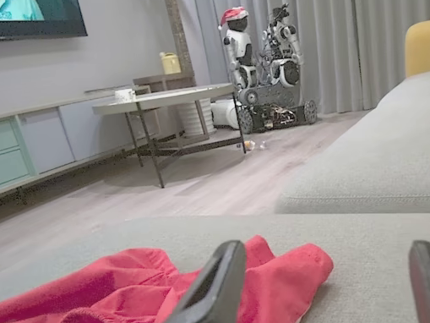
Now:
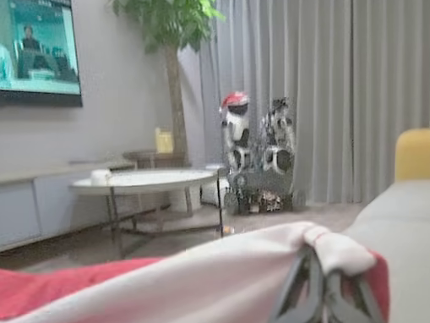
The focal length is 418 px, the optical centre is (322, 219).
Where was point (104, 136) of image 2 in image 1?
[111, 64]
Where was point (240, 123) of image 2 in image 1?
[241, 38]
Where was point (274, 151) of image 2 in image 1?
[280, 64]
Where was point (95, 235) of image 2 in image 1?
[122, 163]
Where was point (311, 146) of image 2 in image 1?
[316, 57]
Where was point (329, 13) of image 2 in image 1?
out of view
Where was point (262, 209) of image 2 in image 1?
[276, 123]
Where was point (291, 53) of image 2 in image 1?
out of view
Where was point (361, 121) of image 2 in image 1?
[364, 22]
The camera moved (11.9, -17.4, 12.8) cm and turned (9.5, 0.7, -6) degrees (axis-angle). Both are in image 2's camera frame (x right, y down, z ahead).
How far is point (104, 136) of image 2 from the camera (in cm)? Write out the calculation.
Same point in image 1: (111, 64)
Lens distortion: small
Without the rotation = (111, 64) rotated by (-9.5, -0.7, 6) degrees = (128, 118)
Parallax in x = 128 - 104 = 24 px
Pixels from centre = 128 - 322 = -194 px
Depth = (focal length × move right - pixels from centre × move ahead) / parallax = (418 × 11.9 - (-194) × 12.8) / 24 = (4974.2 - (-2483.2)) / 24 = 7457.4 / 24 = 310.7 cm
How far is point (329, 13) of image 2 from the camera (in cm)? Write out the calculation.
Same point in image 1: out of view, so can't triangulate
Depth ≈ 364.9 cm
